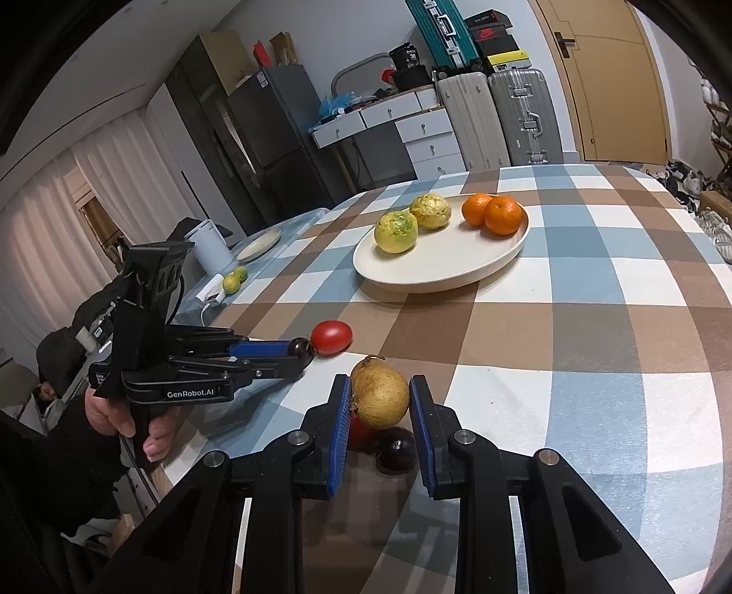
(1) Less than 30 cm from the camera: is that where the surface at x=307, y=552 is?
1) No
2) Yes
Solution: 2) Yes
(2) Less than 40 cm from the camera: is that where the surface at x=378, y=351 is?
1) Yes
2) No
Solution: 1) Yes
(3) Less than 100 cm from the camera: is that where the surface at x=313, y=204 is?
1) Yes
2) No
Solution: 2) No
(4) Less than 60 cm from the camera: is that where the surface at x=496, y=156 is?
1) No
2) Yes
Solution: 1) No
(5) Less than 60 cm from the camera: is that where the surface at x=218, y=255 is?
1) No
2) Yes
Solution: 1) No
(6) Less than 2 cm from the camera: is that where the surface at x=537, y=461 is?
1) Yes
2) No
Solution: 2) No
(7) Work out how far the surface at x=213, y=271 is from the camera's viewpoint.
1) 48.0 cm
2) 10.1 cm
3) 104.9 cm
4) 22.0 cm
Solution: 3) 104.9 cm
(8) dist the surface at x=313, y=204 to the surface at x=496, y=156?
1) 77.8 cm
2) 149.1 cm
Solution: 2) 149.1 cm
